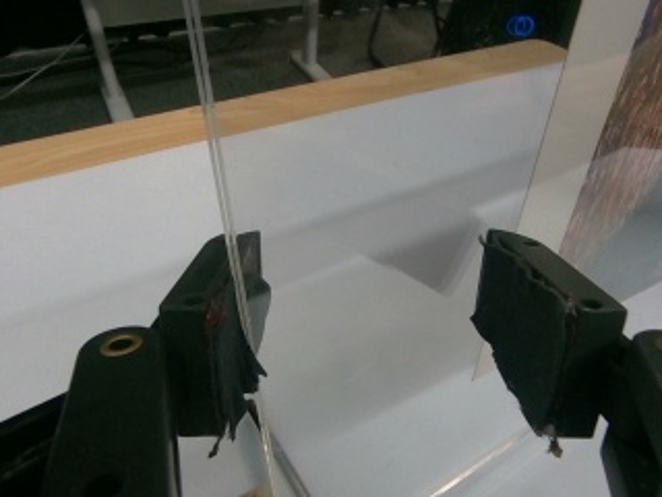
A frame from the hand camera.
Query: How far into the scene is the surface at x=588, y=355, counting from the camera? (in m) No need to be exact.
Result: Around 0.07m.
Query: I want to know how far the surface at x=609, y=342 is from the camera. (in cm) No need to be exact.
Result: Roughly 7cm.
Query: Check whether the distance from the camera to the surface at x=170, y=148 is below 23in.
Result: yes
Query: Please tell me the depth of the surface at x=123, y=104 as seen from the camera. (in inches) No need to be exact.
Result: About 61in from the camera.
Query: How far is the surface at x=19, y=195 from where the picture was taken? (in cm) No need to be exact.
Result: I'd say 28cm.
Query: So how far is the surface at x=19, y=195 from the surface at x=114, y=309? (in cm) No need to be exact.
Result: roughly 12cm
